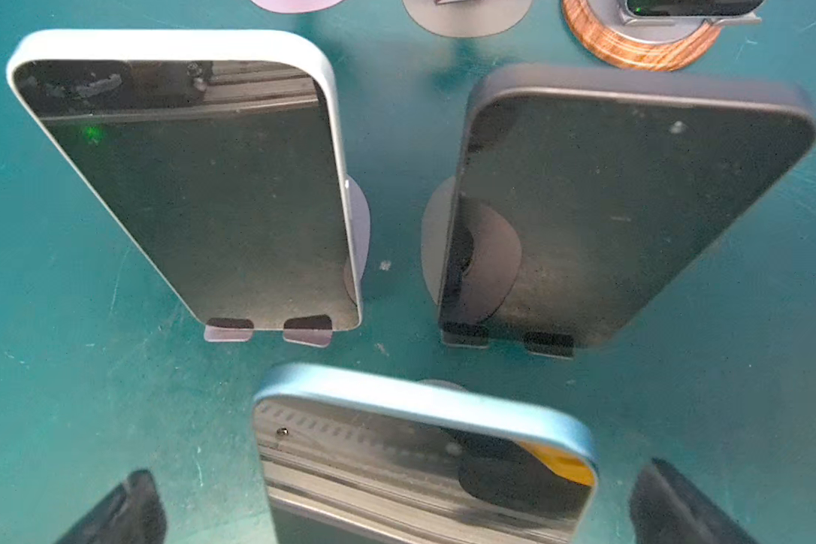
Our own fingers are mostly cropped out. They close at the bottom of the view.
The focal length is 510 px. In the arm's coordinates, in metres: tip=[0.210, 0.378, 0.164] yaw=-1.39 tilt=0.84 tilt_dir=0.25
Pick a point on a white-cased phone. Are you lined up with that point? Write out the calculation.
White-cased phone: pixel (194, 180)
Spot straight below the gripper: (388, 482)
Error right in the image ~ -0.051 m
Error up in the image ~ 0.067 m
Image right, in the arm's axes = (cos(yaw), sin(yaw)) = (cos(-1.39), sin(-1.39)) = (0.180, -0.984)
Image up, in the arm's axes = (-sin(yaw), cos(yaw)) = (0.984, 0.180)
Move = error right * image right + error up * image up = -0.051 * (0.180, -0.984) + 0.067 * (0.984, 0.180) = (0.057, 0.062) m
Target = tip + move = (0.210, 0.378) + (0.057, 0.062) = (0.267, 0.440) m
Length of the move = sqrt(0.057**2 + 0.062**2) = 0.084 m
Lined up (within 0.02 m)? 0.084 >= 0.02, so no
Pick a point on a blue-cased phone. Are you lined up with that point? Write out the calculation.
Blue-cased phone: pixel (420, 539)
Spot straight below the gripper: (388, 482)
Error right in the image ~ 0.007 m
Error up in the image ~ -0.014 m
Image right, in the arm's axes = (cos(yaw), sin(yaw)) = (cos(-1.39), sin(-1.39)) = (0.180, -0.984)
Image up, in the arm's axes = (-sin(yaw), cos(yaw)) = (0.984, 0.180)
Move = error right * image right + error up * image up = 0.007 * (0.180, -0.984) + (-0.014) * (0.984, 0.180) = (-0.013, -0.009) m
Target = tip + move = (0.210, 0.378) + (-0.013, -0.009) = (0.197, 0.369) m
Length of the move = sqrt((-0.013)**2 + (-0.009)**2) = 0.016 m
Lined up (within 0.02 m)? 0.016 < 0.02, so yes
